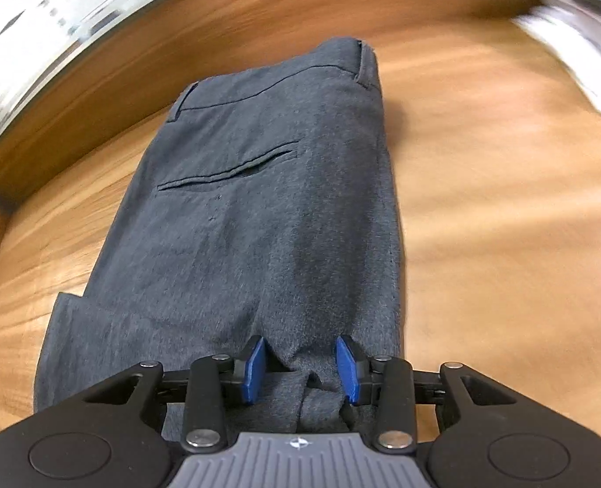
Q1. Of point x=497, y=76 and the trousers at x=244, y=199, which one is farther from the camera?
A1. Farther: point x=497, y=76

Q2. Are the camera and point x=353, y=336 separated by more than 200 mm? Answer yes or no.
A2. No.

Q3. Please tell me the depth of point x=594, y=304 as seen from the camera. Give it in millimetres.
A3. Around 121 mm.

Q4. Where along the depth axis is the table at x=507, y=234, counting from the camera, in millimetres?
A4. About 161 mm.

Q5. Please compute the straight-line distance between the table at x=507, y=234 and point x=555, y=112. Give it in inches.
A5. 5.5 in or so.

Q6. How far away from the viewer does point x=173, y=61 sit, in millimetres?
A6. The depth is 319 mm.

